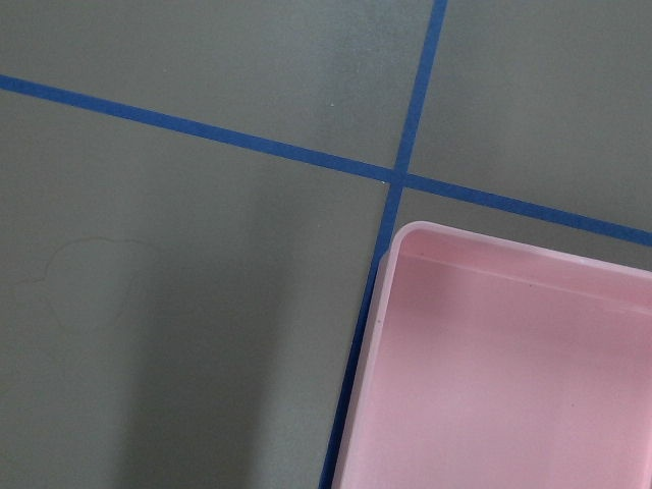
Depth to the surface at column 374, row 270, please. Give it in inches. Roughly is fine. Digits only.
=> 13
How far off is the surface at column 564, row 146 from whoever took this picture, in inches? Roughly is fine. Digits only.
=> 14
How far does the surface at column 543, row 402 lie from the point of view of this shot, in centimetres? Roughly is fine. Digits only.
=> 34
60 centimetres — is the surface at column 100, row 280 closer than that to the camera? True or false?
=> True.
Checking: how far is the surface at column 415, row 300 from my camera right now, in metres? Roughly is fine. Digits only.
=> 0.34
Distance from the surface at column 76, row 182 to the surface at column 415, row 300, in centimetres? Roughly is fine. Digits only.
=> 26
